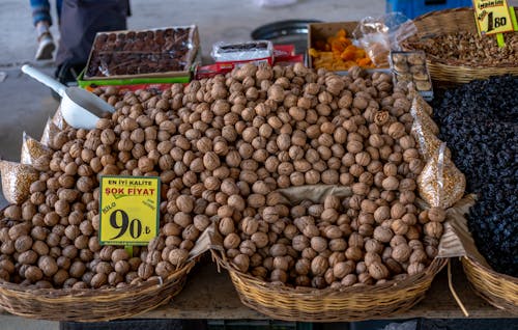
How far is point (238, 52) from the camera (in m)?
2.633
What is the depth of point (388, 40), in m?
2.826
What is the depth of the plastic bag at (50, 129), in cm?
201.4
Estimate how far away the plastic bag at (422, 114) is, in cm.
184.7
